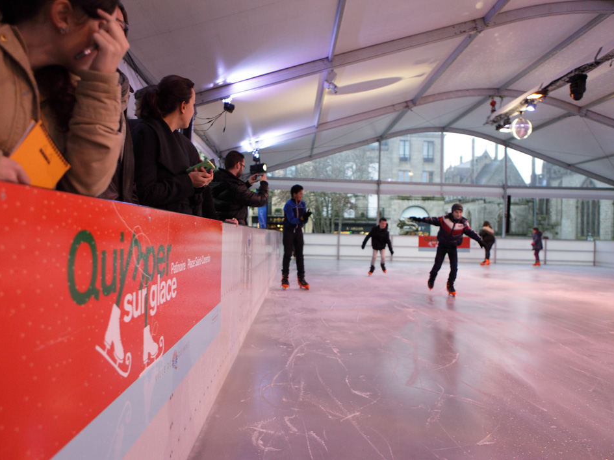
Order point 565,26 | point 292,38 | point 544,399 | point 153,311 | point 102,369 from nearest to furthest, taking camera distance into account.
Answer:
point 102,369 → point 153,311 → point 544,399 → point 292,38 → point 565,26

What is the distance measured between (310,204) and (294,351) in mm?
12024

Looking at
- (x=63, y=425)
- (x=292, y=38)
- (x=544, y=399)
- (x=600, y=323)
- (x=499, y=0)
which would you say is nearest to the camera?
(x=63, y=425)

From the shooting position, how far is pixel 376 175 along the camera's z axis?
14.5 metres

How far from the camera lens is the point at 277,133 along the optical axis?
9764 millimetres

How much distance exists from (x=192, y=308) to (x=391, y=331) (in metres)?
2.27

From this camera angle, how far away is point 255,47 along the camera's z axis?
4875 millimetres

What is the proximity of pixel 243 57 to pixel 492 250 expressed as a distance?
1195 centimetres

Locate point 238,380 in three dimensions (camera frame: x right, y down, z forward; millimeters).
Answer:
(-372, 820, 2070)

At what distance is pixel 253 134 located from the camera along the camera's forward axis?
905 centimetres

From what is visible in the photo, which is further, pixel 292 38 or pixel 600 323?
pixel 292 38

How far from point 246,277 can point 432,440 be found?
1.74 metres

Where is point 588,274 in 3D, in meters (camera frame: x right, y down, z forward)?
(7.07, 1.13, 9.68)

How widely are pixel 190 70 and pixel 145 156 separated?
3.92m

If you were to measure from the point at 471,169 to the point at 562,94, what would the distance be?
4843 millimetres

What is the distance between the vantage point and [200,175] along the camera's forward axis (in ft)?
5.25

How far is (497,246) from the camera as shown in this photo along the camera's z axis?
13889 millimetres

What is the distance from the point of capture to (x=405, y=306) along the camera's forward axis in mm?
4473

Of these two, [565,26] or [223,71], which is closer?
[223,71]

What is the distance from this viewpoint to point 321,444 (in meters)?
1.47

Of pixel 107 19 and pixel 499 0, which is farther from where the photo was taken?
pixel 499 0

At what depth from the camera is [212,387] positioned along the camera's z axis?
1.74 meters

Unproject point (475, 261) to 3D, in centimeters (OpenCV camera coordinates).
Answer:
(595, 112, 1352)
